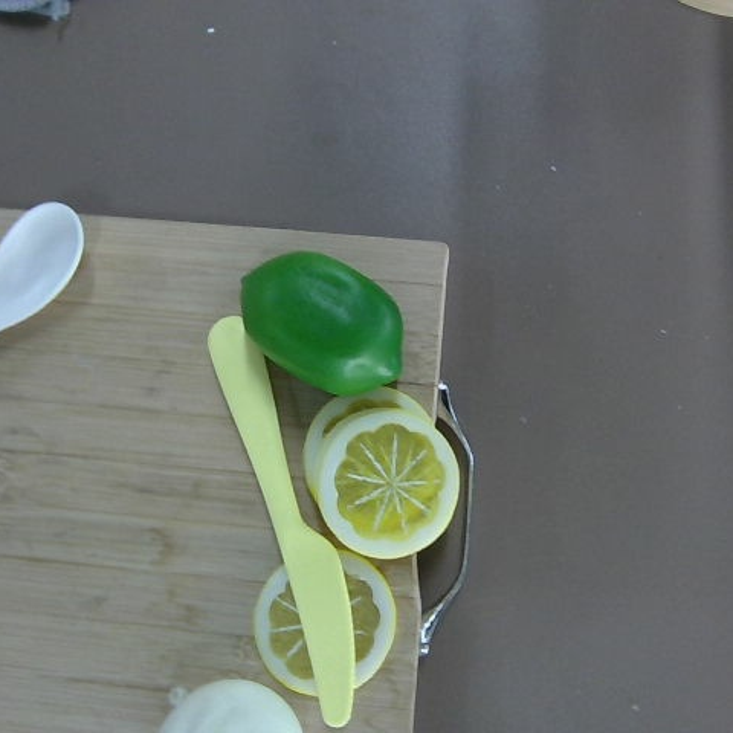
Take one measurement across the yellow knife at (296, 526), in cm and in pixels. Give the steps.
True size ~ 16.9 cm
Opposite edges: (231, 317), (352, 705)
Apparent size = sqrt((352 - 231)**2 + (705 - 317)**2) = 406 px
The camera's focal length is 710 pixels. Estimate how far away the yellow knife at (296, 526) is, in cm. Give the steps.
Depth = focal length * true size / apparent size = 710 * 16.9 / 406 = 29.6 cm
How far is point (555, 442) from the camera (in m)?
0.32
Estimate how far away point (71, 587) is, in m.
0.30
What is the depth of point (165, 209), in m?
0.34
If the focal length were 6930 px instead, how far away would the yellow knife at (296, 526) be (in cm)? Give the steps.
Depth = focal length * true size / apparent size = 6930 * 16.9 / 406 = 288.5 cm
